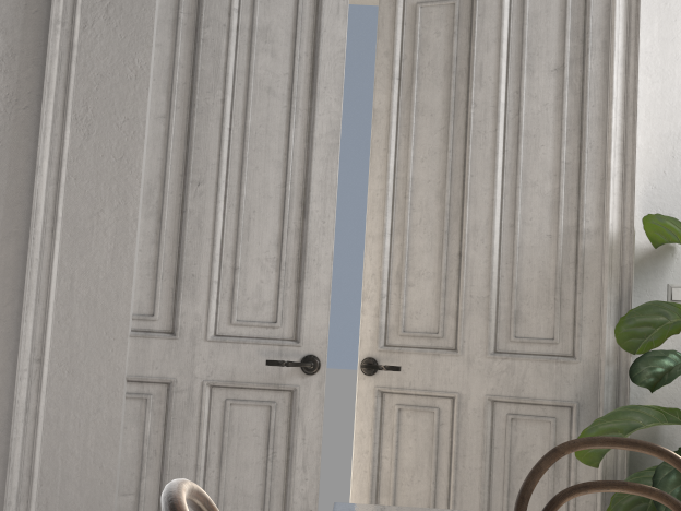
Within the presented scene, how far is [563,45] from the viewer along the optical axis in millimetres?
4012

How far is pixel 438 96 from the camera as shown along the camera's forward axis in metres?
4.22

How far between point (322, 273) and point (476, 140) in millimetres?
893

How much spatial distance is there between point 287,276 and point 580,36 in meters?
1.56

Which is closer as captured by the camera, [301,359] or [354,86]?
[301,359]

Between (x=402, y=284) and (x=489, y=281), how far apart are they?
1.29ft

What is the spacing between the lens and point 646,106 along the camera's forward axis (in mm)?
3869

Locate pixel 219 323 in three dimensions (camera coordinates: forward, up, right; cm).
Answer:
(387, -27, -48)

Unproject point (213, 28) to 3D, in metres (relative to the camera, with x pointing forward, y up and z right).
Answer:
(3.97, 0.93, -0.52)

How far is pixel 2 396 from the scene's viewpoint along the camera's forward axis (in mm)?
3829

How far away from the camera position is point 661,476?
324 cm

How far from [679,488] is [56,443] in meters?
2.31

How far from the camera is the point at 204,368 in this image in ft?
12.6

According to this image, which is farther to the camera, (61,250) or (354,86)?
(354,86)

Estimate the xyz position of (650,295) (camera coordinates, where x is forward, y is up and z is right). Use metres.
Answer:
(3.80, -0.16, 1.22)

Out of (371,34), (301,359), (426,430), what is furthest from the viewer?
(371,34)

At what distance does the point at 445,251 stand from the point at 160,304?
121 cm

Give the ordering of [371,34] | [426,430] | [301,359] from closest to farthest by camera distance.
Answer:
[301,359] < [426,430] < [371,34]

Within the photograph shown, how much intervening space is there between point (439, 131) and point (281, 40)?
790mm

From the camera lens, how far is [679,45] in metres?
3.89

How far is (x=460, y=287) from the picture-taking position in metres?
4.08

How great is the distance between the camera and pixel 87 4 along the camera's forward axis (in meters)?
3.97

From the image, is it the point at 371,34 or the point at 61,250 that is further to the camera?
the point at 371,34
